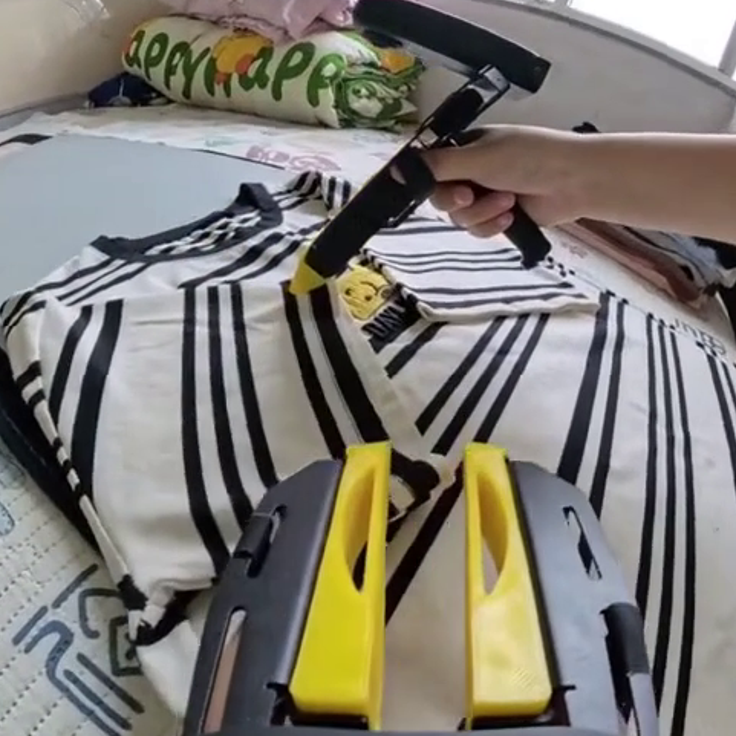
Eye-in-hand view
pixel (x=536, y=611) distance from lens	6.5 cm
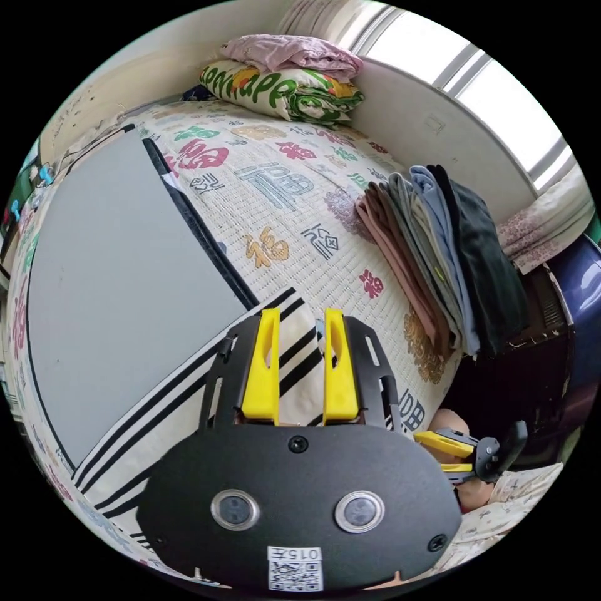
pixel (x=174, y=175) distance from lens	26.0 cm
